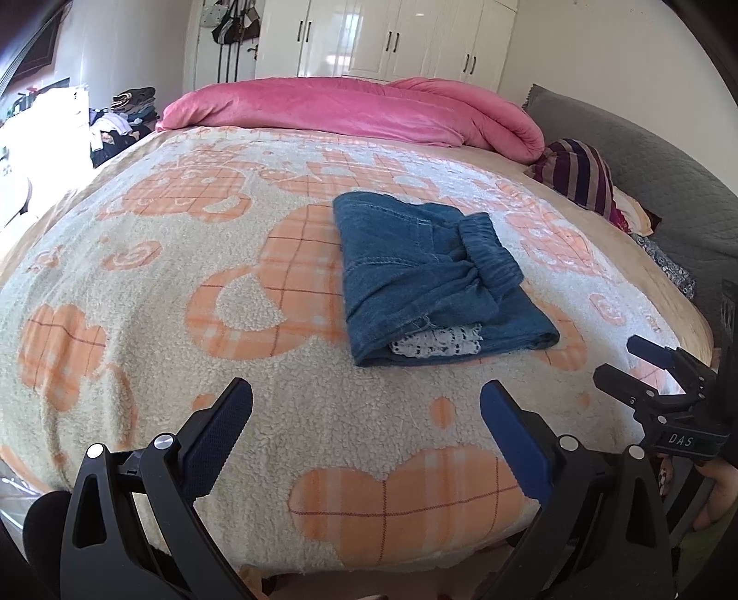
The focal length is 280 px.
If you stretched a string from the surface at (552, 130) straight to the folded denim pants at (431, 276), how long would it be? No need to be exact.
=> 204 centimeters.
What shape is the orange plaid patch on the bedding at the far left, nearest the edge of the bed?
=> Roughly heart-shaped
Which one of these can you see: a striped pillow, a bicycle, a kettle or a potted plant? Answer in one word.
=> Pillow
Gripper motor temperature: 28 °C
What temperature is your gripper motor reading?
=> My gripper motor is reading 28 °C.
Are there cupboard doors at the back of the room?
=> Yes, there are.
